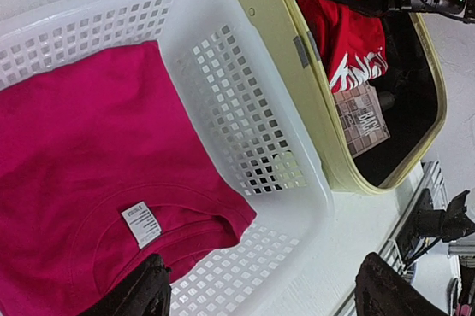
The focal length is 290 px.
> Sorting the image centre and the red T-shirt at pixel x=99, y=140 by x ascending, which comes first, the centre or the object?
the object
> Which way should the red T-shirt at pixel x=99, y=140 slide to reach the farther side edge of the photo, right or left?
right
